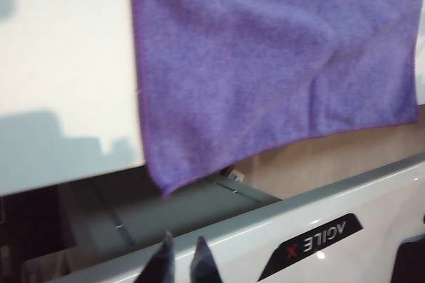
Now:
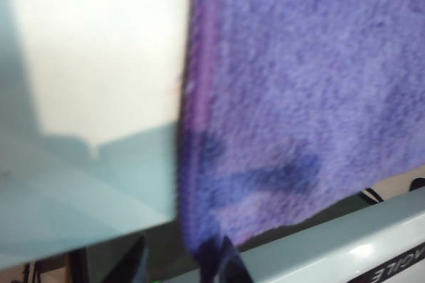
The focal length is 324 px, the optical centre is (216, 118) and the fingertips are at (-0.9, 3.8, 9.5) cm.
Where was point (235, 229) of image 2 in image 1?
[178, 174]
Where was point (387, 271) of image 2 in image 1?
[316, 240]
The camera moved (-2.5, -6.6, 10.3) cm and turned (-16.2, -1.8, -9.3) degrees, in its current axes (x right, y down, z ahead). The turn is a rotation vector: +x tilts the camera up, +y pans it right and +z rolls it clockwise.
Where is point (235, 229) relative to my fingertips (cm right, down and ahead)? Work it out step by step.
Same point in image 1: (178, 174)
Lens distortion: small
Without the rotation = (178, 174) rotated by (16.2, 1.8, 9.3) degrees = (187, 76)
Shift in y = 76 - 229 = -153 px
Pixels from centre = 76 - 118 = -42 px
Depth = (focal length * move down - pixels from centre * move ahead) / shift = (324 * (-6.6) - (-42) * 10.3) / (-153) = (-2138.4 - (-432.6)) / (-153) = -1705.8 / (-153) = 11.1 cm
Right of the camera = (x - centre x) * depth / focal length = (235 - 216) * 11.1 / 324 = 0.7 cm
Down from the camera = (y - centre y) * depth / focal length = (229 - 118) * 11.1 / 324 = 3.8 cm
From the fingertips = (right, down, depth) - fingertips = (0.7, 3.8, 11.1) - (-0.9, 3.8, 9.5) = (1.6, 0.0, 1.6) cm
If I closed now, would that point be between the fingertips? no
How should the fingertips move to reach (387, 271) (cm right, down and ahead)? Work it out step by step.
Same point in image 1: (316, 240)
Lens distortion: small
Without the rotation = (316, 240) rotated by (16.2, 1.8, 9.3) degrees = (307, 158)
Shift in y = 158 - 271 = -113 px
Pixels from centre = 158 - 118 = 40 px
Depth = (focal length * move down - pixels from centre * move ahead) / shift = (324 * (-6.6) - 40 * 10.3) / (-113) = (-2138.4 - 412) / (-113) = -2550.4 / (-113) = 22.6 cm
Right of the camera = (x - centre x) * depth / focal length = (387 - 216) * 22.6 / 324 = 11.9 cm
Down from the camera = (y - centre y) * depth / focal length = (271 - 118) * 22.6 / 324 = 10.7 cm
From the fingertips = (right, down, depth) - fingertips = (11.9, 10.7, 22.6) - (-0.9, 3.8, 9.5) = (12.8, 6.9, 13.1) cm
If I closed now, would that point be between the fingertips? no
